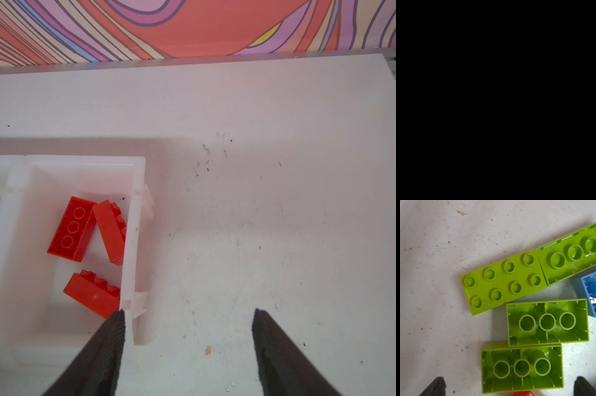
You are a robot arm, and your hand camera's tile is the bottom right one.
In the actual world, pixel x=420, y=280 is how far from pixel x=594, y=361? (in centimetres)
around 17.1 centimetres
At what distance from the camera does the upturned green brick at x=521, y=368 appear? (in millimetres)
around 141 millimetres
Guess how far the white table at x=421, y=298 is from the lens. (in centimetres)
around 15.9 centimetres
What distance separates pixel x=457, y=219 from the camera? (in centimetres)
around 15.5 centimetres
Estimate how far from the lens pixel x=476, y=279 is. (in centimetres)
around 13.4 centimetres
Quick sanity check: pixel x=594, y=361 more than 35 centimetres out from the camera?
no
